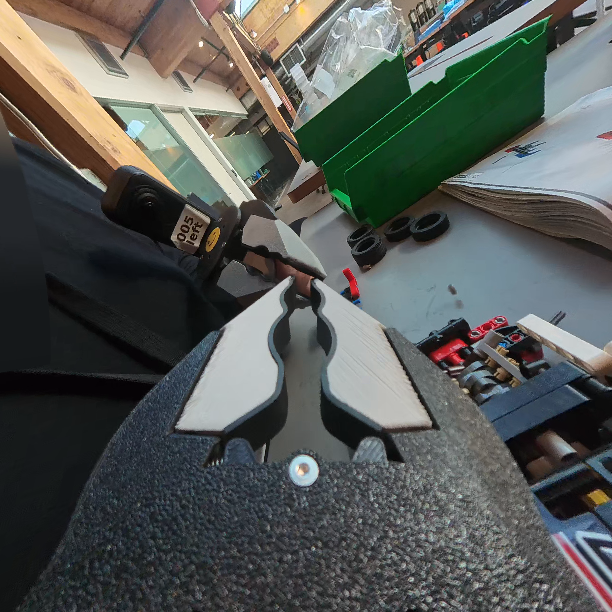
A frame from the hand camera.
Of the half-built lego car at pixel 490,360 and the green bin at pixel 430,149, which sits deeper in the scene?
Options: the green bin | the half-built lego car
the green bin
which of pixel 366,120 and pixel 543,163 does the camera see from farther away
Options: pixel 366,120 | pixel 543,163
pixel 366,120
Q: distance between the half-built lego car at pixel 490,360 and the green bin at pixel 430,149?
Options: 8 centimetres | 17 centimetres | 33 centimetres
33 centimetres
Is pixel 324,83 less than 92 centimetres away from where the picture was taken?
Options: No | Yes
Yes
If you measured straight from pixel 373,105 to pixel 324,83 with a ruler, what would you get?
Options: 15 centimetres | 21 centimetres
15 centimetres
